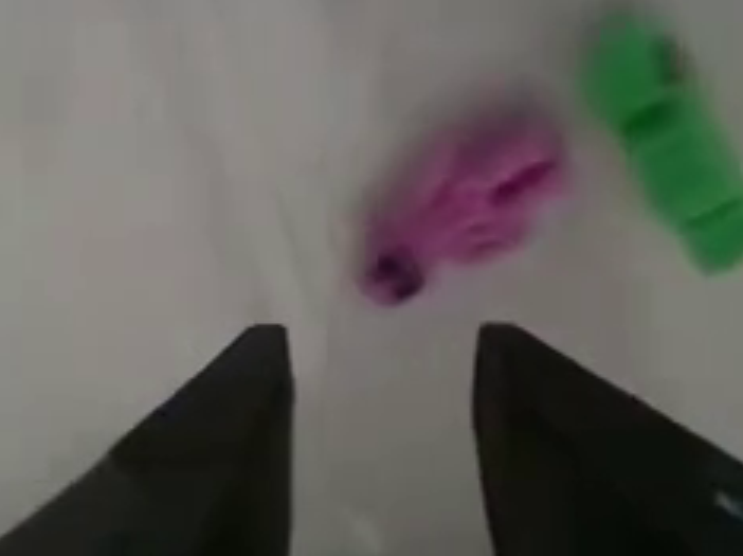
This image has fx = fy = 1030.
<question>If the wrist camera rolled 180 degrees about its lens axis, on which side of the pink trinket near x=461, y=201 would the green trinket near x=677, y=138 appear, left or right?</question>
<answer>left</answer>
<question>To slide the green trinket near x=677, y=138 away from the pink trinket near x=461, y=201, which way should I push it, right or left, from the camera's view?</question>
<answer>right</answer>
